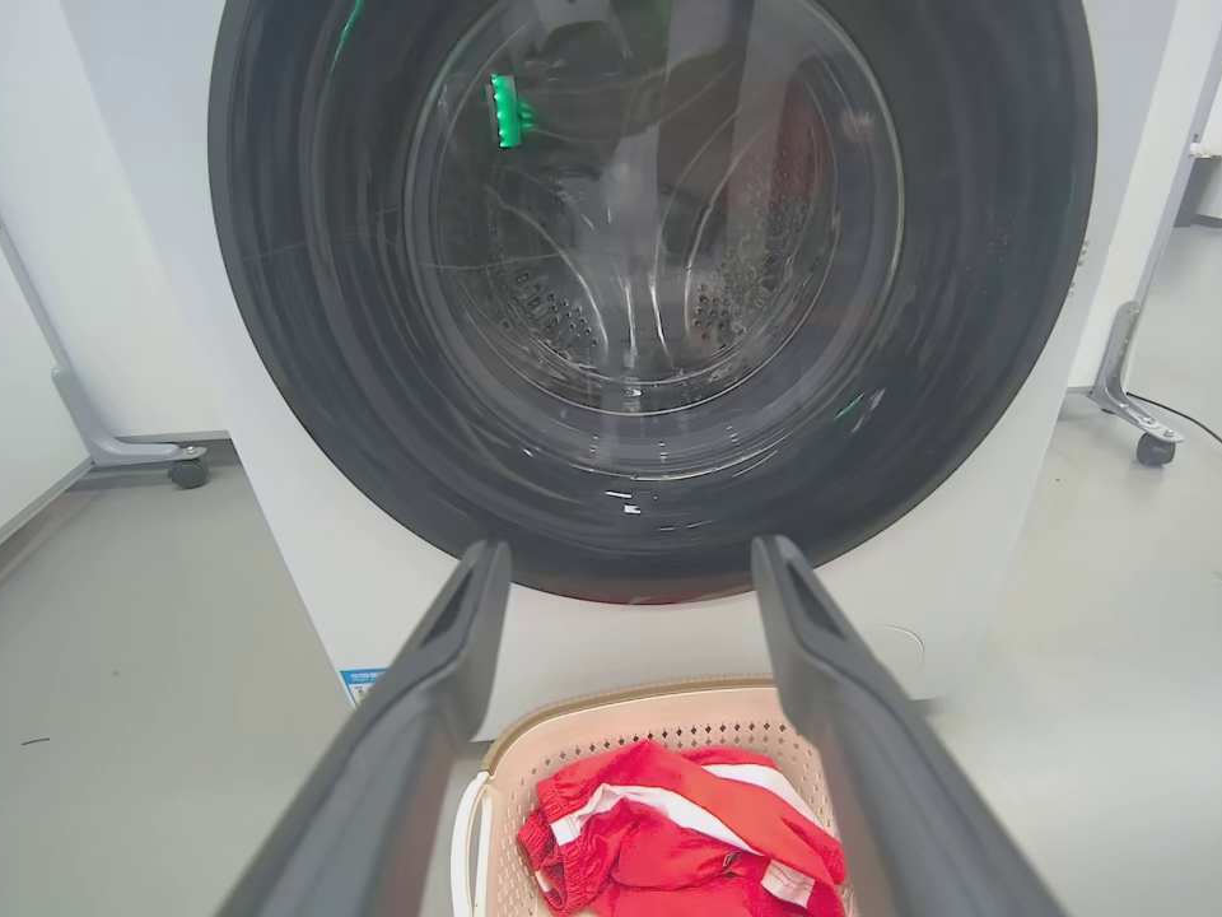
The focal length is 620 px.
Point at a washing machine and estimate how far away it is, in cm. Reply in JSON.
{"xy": [623, 259], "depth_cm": 39.7}
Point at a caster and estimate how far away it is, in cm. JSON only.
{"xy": [187, 473], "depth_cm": 108.2}
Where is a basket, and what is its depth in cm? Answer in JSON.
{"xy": [713, 711], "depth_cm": 48.2}
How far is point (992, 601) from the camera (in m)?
0.517
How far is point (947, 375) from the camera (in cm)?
36.4
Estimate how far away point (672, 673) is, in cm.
53.4
